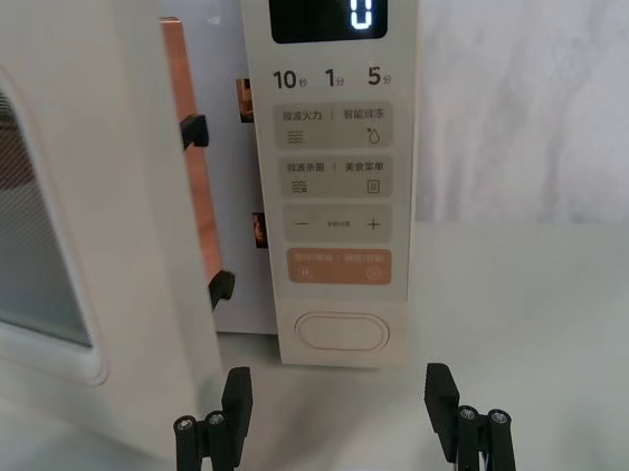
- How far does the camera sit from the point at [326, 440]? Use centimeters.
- Roughly 24.8 centimeters.
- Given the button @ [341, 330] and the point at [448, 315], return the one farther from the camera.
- The farther one is the point at [448, 315].
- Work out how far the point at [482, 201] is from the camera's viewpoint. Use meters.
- Close to 0.554 meters.
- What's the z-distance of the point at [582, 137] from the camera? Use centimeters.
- Somewhere near 50.6 centimeters.
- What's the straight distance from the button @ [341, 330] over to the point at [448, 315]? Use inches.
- Straight line: 4.6 inches.
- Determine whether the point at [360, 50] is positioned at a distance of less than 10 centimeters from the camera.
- Nope.
